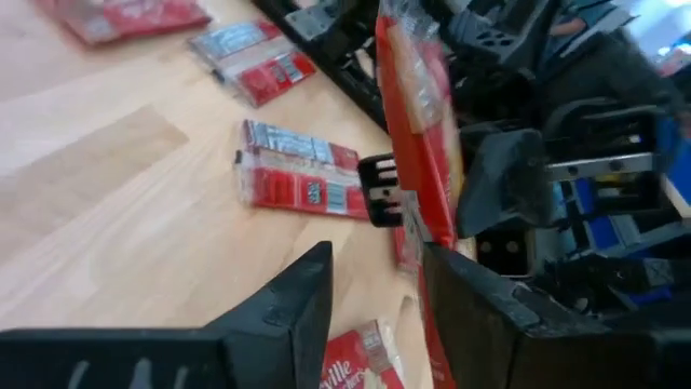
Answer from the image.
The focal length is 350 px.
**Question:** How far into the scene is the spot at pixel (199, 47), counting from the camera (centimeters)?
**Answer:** about 39.3 centimeters

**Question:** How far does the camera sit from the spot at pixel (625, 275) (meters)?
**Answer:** about 0.578 meters

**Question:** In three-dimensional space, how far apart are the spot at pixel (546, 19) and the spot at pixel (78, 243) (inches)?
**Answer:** about 16.0 inches

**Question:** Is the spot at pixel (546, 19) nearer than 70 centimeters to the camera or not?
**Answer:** yes

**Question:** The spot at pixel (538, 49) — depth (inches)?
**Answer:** about 11.6 inches

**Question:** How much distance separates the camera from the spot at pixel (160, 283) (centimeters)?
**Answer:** about 25.3 centimeters

